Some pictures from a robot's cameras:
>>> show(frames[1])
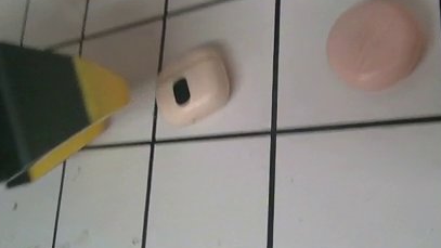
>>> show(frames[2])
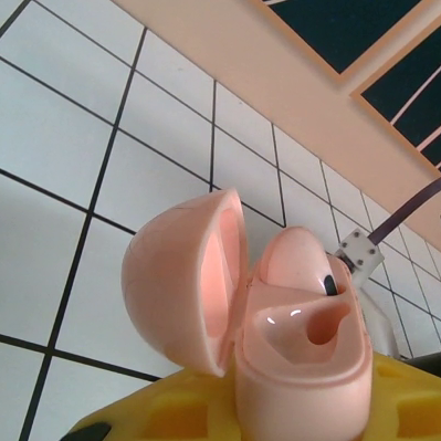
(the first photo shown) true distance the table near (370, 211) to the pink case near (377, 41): 9 centimetres
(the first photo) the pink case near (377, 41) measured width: 5 centimetres
